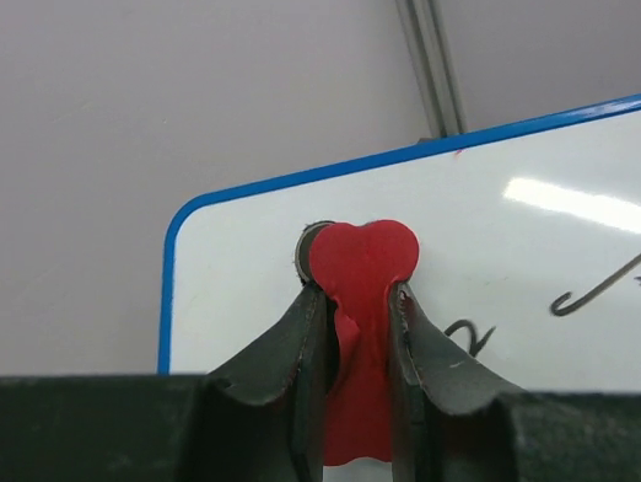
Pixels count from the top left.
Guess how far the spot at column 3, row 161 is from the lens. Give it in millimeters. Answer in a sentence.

In this image, the depth of the spot at column 3, row 161 is roughly 273 mm.

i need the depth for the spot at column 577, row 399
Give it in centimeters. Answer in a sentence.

From where the picture was taken, the spot at column 577, row 399 is about 3 cm away.

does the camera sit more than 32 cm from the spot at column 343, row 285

no

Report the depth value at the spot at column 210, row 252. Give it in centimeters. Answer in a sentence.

The range from the camera to the spot at column 210, row 252 is 21 cm.

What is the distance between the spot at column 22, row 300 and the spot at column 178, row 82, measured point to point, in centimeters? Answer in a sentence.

The direct distance between the spot at column 22, row 300 and the spot at column 178, row 82 works out to 17 cm.

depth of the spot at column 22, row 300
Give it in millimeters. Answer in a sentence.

Looking through the camera, the spot at column 22, row 300 is about 289 mm away.

